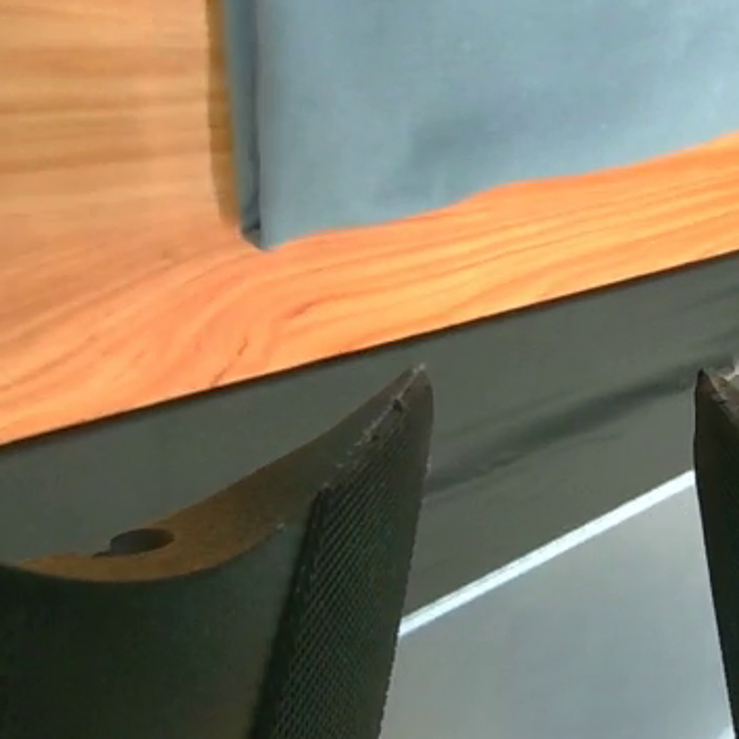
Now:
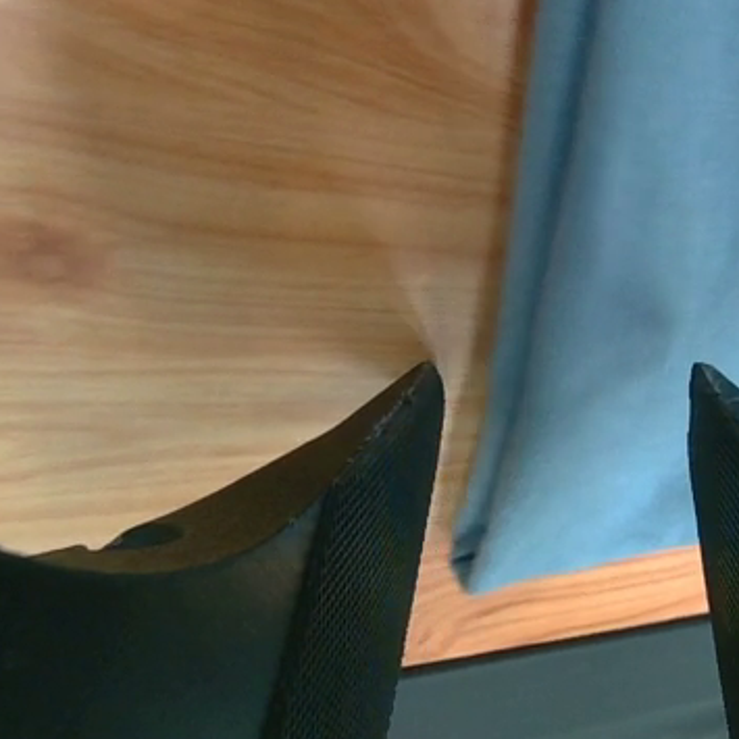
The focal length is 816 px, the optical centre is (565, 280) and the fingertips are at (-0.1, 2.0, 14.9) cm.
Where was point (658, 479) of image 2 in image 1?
[408, 130]
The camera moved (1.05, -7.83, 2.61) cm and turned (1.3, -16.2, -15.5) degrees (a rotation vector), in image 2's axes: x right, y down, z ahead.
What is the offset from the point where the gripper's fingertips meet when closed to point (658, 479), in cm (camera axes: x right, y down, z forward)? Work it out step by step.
Same point in image 1: (408, 130)
Lens distortion: small
Corrected for the turn = (408, 130) rotated by (-1.3, 16.2, 15.5) degrees = (681, 145)
Parallax in y = 145 − 479 = -334 px
Pixels from centre = 145 − 280 = -135 px
Depth = (focal length × move down − pixels from centre × move ahead) ÷ parallax = (816 × (-7.83) − (-135) × 2.61) ÷ (-334) = (-6389.28 − (-352.35)) ÷ (-334) = -6036.93 ÷ (-334) = 18.1 cm
Right of the camera = (x − centre x) × depth ÷ focal length = (658 − 565) × 18.1 ÷ 816 = 2.1 cm
Down from the camera = (y − centre y) × depth ÷ focal length = (479 − 280) × 18.1 ÷ 816 = 4.4 cm
Offset = (right, down, depth) − fingertips = (2.1, 4.4, 18.1) − (-0.1, 2.0, 14.9) = (2.2, 2.4, 3.2) cm
Would closing now pinch that exact spot? no
